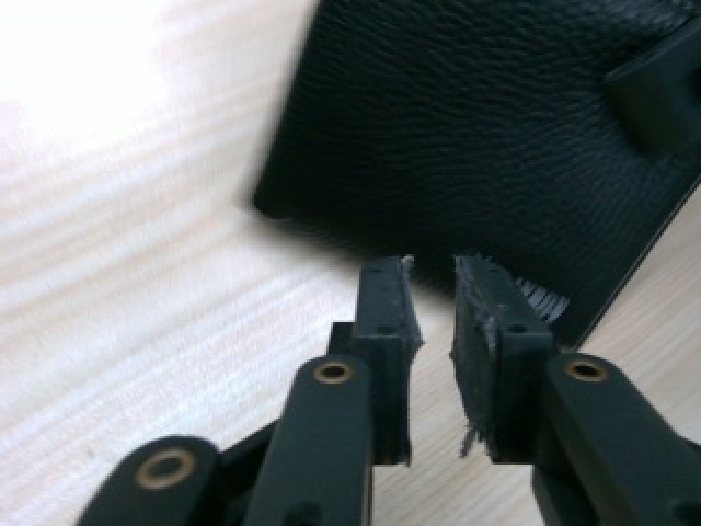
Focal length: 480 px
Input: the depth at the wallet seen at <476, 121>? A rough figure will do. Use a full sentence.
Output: The wallet seen at <476, 121> sits 0.13 m from the camera.
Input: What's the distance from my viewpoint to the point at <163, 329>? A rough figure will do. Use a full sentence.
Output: The point at <163, 329> has a depth from the camera of 0.15 m.
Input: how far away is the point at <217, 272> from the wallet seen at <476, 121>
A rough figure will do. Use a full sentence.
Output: Between the wallet seen at <476, 121> and the point at <217, 272>, the distance is 0.09 m.
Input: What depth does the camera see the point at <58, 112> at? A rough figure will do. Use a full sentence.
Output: From where the picture was taken, the point at <58, 112> is about 0.17 m away.
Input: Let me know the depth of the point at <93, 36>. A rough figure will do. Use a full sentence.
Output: From where the picture was taken, the point at <93, 36> is about 0.19 m away.
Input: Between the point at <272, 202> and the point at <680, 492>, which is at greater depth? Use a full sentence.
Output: Depth comparison of the point at <272, 202> and the point at <680, 492>: the farther is the point at <272, 202>.
